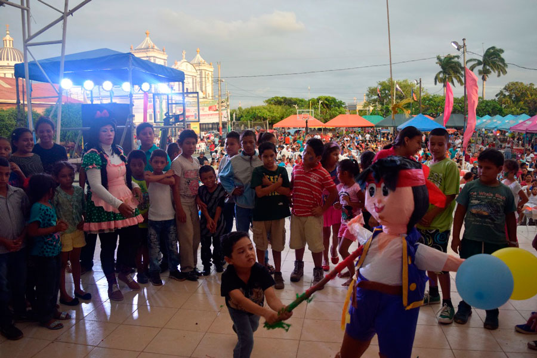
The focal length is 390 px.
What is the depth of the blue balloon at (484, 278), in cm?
168.3
